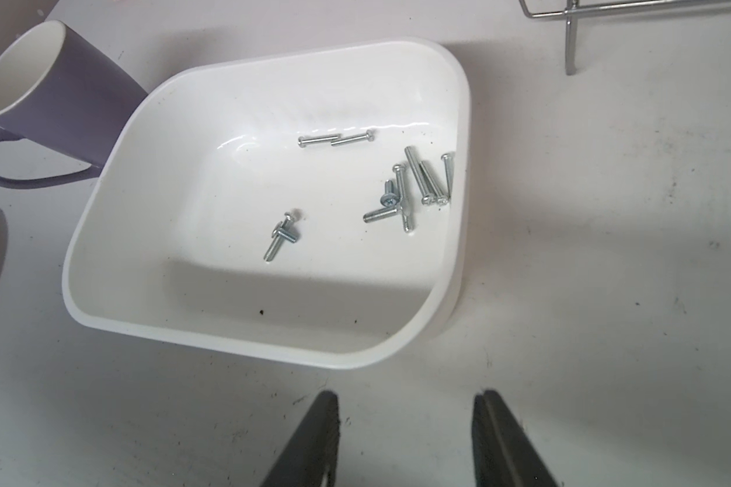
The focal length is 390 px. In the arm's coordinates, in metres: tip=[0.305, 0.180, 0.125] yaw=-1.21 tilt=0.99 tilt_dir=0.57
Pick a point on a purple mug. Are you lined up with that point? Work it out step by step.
Purple mug: at (56, 95)
Spot straight below the gripper: (476, 413)
Error right in the picture ≈ -0.262 m
Error up in the picture ≈ 0.177 m
Picture right, in the arm's axes = (cos(yaw), sin(yaw)) = (cos(-1.21), sin(-1.21)) = (0.353, -0.936)
Picture up, in the arm's axes = (-sin(yaw), cos(yaw)) = (0.936, 0.353)
Move = error right * picture right + error up * picture up = -0.262 * (0.353, -0.936) + 0.177 * (0.936, 0.353) = (0.073, 0.308) m
Target = tip + move = (0.305, 0.180) + (0.073, 0.308) = (0.378, 0.488) m
Length of the move = sqrt(0.073^2 + 0.308^2) = 0.317 m
Lined up (within 0.02 m)? 0.317 >= 0.02, so no
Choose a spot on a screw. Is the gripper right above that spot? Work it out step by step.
Screw: at (305, 141)
Spot straight below the gripper: (476, 413)
Error right in the picture ≈ -0.113 m
Error up in the picture ≈ 0.167 m
Picture right, in the arm's axes = (cos(yaw), sin(yaw)) = (cos(-1.21), sin(-1.21)) = (0.353, -0.936)
Picture up, in the arm's axes = (-sin(yaw), cos(yaw)) = (0.936, 0.353)
Move = error right * picture right + error up * picture up = -0.113 * (0.353, -0.936) + 0.167 * (0.936, 0.353) = (0.116, 0.165) m
Target = tip + move = (0.305, 0.180) + (0.116, 0.165) = (0.421, 0.345) m
Length of the move = sqrt(0.116^2 + 0.165^2) = 0.202 m
Lined up (within 0.02 m)? 0.202 >= 0.02, so no
